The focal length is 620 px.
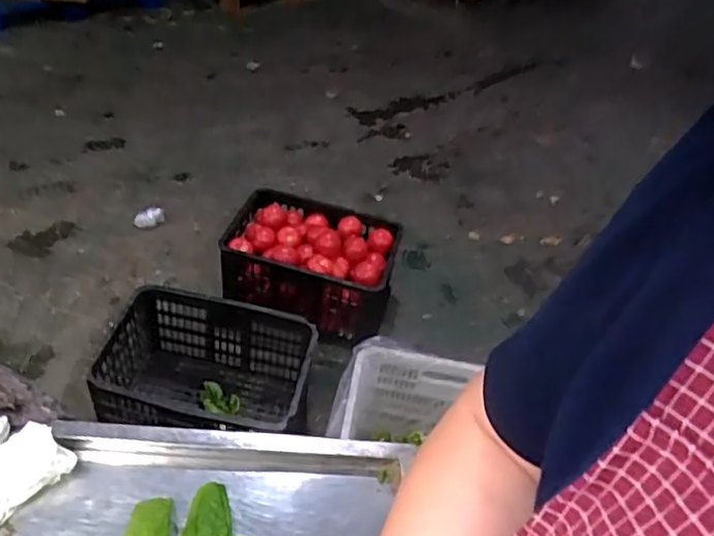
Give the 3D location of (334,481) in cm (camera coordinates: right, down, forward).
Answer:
(-2.3, 21.6, 63.2)

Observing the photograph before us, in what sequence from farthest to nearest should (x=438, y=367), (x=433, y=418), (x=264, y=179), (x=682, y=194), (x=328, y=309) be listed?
(x=264, y=179)
(x=328, y=309)
(x=433, y=418)
(x=438, y=367)
(x=682, y=194)

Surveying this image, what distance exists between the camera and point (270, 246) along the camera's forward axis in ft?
5.577

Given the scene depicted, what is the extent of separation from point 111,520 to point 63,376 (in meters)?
1.189

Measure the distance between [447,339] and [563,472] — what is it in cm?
159.7

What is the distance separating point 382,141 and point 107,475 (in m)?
2.035

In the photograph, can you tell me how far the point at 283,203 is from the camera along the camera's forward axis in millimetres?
1866

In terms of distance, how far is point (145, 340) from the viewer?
5.267 feet

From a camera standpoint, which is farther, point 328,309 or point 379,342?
point 328,309

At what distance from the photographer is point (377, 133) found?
251.8 cm

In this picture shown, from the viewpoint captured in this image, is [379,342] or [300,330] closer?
[379,342]

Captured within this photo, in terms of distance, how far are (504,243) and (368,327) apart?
615 millimetres

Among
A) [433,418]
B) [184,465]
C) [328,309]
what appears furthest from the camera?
[328,309]

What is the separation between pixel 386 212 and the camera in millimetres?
2263

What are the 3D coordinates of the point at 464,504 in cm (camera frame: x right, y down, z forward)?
(6.3, 14.0, 37.4)

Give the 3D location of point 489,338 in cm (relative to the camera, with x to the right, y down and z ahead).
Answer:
(38.7, 20.6, 186.5)

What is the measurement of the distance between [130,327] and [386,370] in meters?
0.631

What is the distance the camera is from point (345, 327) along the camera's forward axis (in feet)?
5.858

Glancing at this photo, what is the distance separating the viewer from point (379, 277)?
5.743 ft

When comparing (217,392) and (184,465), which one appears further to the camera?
(217,392)

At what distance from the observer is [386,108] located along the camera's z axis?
8.661 feet

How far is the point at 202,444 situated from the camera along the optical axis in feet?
2.039

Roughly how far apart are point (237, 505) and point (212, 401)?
39.61 inches
